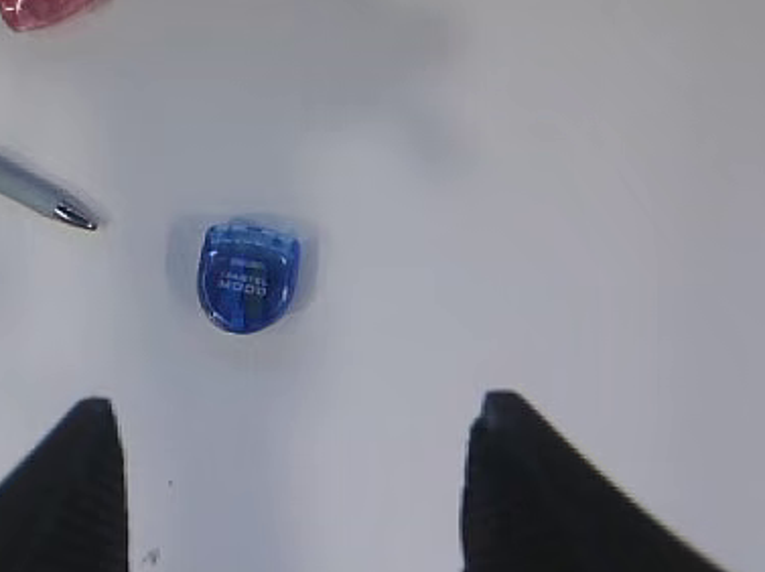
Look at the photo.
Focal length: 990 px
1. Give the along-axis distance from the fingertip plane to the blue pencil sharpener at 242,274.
229 millimetres in the pointing direction.
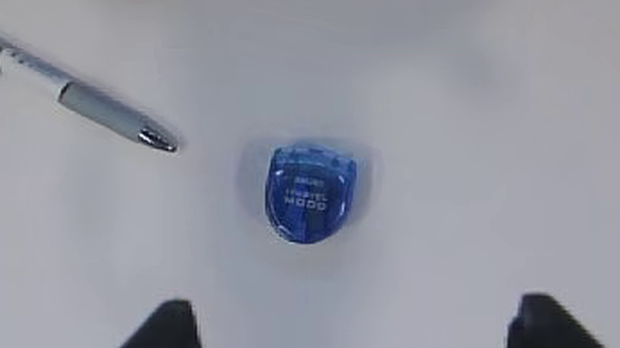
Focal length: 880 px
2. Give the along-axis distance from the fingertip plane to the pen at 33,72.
276 millimetres in the pointing direction.
